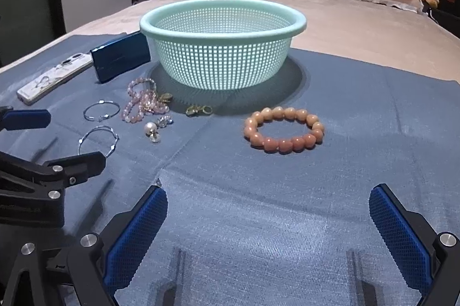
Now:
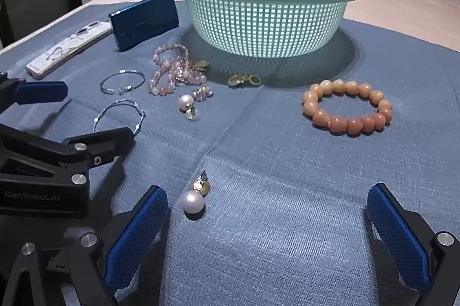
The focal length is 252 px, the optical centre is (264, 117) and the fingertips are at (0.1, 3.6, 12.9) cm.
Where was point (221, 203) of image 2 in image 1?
[171, 204]
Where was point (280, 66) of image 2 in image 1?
[231, 96]
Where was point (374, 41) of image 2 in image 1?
[322, 68]
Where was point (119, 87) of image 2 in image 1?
[98, 115]
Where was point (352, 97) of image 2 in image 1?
[291, 121]
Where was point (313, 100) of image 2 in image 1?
[252, 125]
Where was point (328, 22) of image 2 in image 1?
[274, 56]
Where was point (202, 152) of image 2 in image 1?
[159, 166]
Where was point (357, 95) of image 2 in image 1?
[296, 119]
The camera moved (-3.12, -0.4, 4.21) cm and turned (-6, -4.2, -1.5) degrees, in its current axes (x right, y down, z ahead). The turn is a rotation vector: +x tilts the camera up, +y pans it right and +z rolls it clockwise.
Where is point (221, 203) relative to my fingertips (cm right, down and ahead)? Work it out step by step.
Same point in image 1: (171, 204)
Lens distortion: too large to triangulate
Estimated depth ≈ 12.7 cm
Right of the camera ≈ -2.3 cm
Down from the camera ≈ 4.6 cm
From the fingertips = (right, down, depth) - fingertips = (-2.3, 4.6, 12.7) - (0.1, 3.6, 12.9) = (-2.4, 1.0, -0.2) cm
If I closed now, would that point be between the fingertips? maybe
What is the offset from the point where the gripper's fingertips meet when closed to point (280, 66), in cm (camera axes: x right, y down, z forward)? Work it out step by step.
Same point in image 1: (231, 96)
Lens distortion: small
With the camera's turn undone = (231, 96) rotated by (6, 4.2, 1.5) degrees = (250, 69)
Shift in x = 250 - 280 = -30 px
Pixels from centre = 250 - 264 = -14 px
Depth = (focal length × move right - pixels from centre × move ahead) / shift = (252 × (-3.12) - (-14) × 4.21) / (-30) = (-786.24 - (-58.94)) / (-30) = -727.3 / (-30) = 24.2 cm
Right of the camera = (x - centre x) × depth / focal length = (280 - 264) × 24.2 / 252 = 1.5 cm
Down from the camera = (y - centre y) × depth / focal length = (66 - 117) × 24.2 / 252 = -4.9 cm
From the fingertips = (right, down, depth) - fingertips = (1.5, -4.9, 24.2) - (0.1, 3.6, 12.9) = (1.4, -8.5, 11.3) cm
If I closed now, would that point be between the fingertips? no
